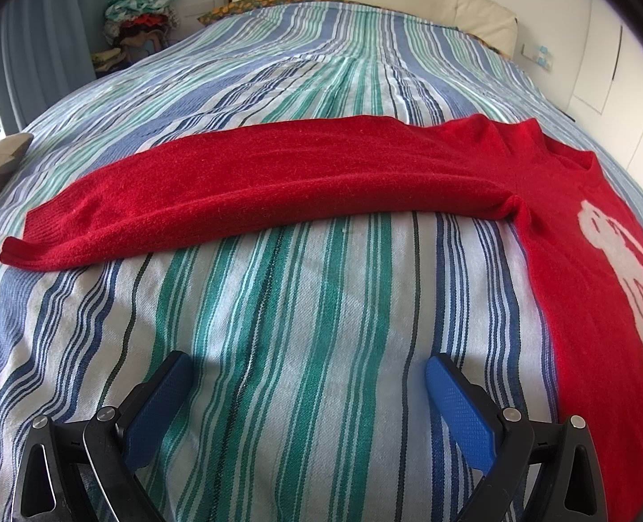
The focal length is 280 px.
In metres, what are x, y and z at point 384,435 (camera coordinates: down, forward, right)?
(0.054, 0.072, 0.020)

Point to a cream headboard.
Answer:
[446,8]

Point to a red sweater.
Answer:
(580, 271)

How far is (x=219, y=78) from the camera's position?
0.310 meters

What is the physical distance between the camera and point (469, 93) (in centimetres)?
36.1

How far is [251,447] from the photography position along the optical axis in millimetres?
69

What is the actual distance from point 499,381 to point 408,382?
0.040 m

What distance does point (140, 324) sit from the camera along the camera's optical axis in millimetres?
92

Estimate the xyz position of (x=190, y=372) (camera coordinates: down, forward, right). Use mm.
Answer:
(39, 84, -46)

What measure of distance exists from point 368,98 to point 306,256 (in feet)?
0.739

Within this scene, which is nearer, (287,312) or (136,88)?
(287,312)

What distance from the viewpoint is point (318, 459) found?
2.64 inches

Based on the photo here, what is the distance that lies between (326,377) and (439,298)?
54 millimetres

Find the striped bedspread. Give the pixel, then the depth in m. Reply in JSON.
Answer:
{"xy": [290, 316], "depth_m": 0.095}

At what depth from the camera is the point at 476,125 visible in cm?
21.6

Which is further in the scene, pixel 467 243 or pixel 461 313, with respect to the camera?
pixel 467 243

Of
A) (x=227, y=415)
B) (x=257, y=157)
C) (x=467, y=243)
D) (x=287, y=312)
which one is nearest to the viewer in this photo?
(x=227, y=415)

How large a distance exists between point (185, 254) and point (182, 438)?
0.076 m

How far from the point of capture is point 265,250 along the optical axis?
112 mm

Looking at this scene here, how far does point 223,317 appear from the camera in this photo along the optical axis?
0.096 meters
